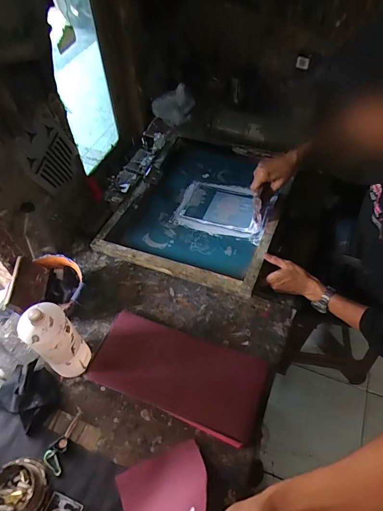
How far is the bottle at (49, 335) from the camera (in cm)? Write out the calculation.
Opposite edges: (24, 311), (86, 369)
Actual size ≈ 17.0 cm
Size in pixels = √((86 − 24)² + (369 − 311)²) = 85 px
Focal length ≈ 350 px
Distance = focal length × actual size ÷ size in pixels = 350 × 17.0 ÷ 85 = 70.0 cm
